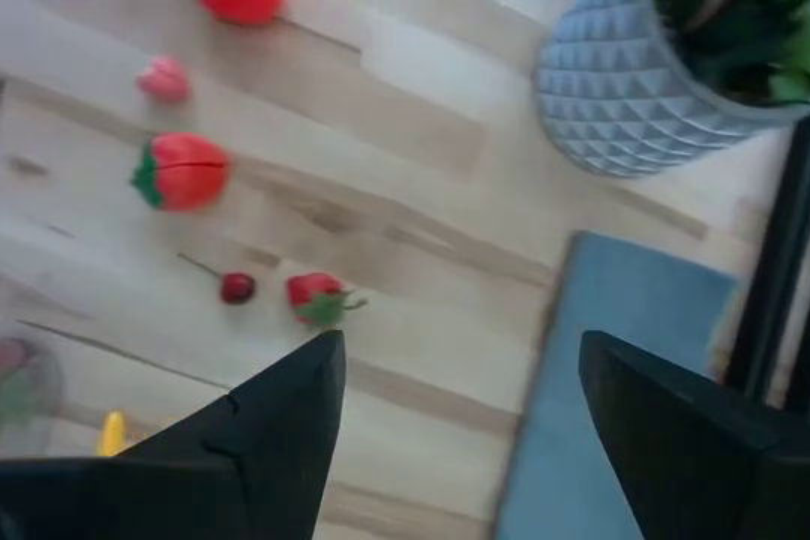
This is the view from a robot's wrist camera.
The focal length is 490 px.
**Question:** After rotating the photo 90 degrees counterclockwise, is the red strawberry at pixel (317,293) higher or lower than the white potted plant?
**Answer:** Lower

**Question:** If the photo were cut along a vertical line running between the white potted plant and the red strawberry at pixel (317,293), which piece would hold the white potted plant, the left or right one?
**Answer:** Right

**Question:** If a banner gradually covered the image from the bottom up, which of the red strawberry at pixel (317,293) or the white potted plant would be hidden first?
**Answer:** The red strawberry

